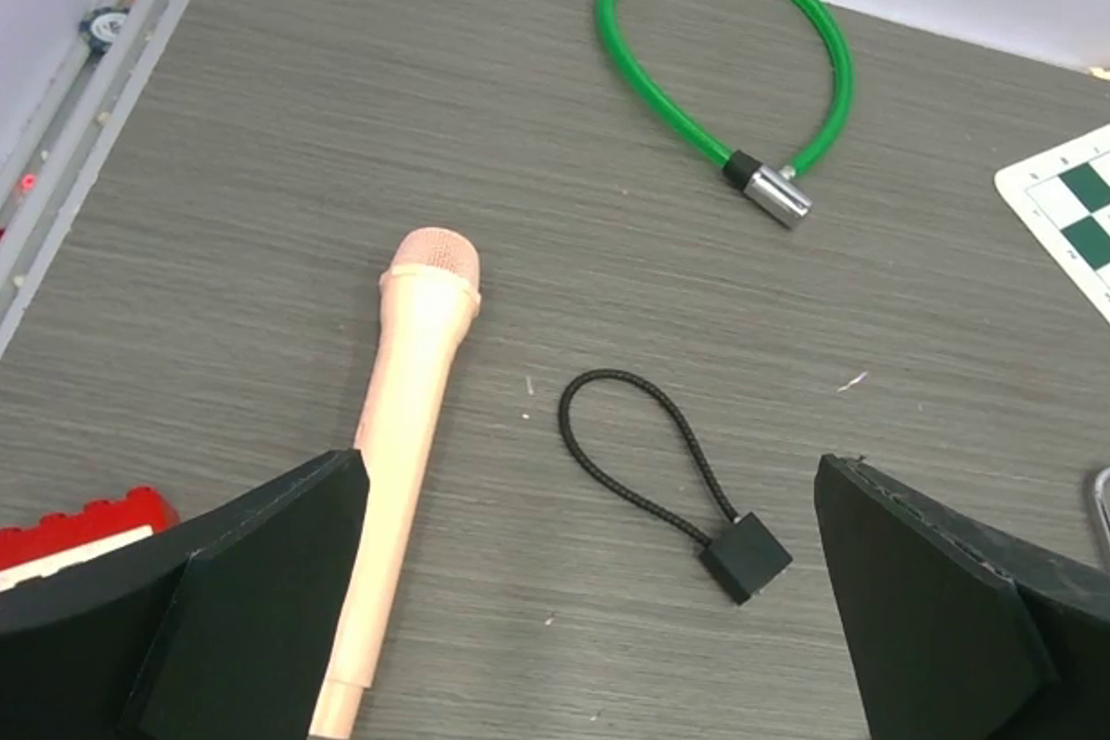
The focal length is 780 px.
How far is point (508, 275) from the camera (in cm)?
43.2
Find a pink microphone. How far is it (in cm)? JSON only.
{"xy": [405, 462], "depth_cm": 34.4}
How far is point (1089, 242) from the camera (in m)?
0.538
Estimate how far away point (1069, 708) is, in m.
0.070
